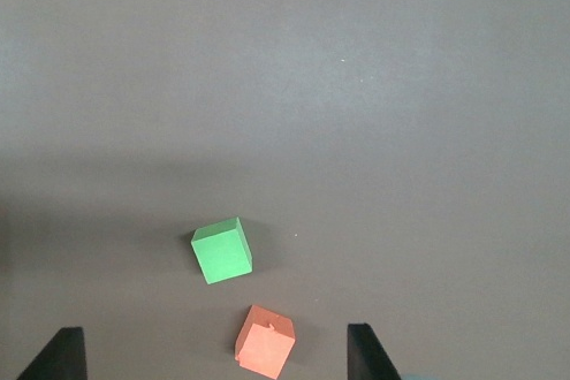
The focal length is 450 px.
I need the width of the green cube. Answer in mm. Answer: 65
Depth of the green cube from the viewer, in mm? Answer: 553
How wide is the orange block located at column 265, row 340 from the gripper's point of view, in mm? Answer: 68
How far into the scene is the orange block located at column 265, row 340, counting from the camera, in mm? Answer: 569
